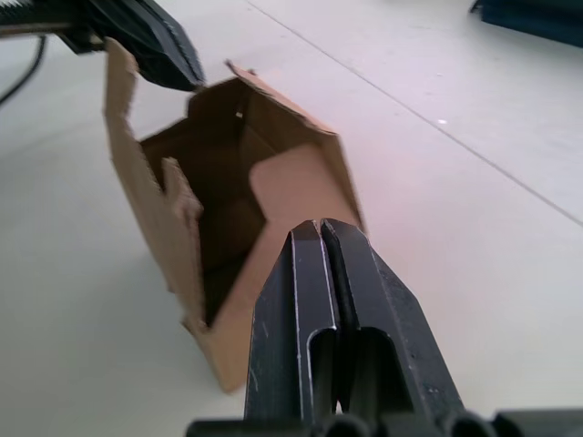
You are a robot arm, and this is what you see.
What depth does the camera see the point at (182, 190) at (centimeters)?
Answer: 9.8 cm
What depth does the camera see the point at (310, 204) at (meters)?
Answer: 0.128 m
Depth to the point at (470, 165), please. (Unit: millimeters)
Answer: 254 mm
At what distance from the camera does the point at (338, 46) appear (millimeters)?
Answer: 375 mm
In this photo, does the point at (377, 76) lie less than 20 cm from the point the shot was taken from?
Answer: no
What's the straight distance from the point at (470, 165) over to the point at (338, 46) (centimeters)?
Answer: 20.4 cm
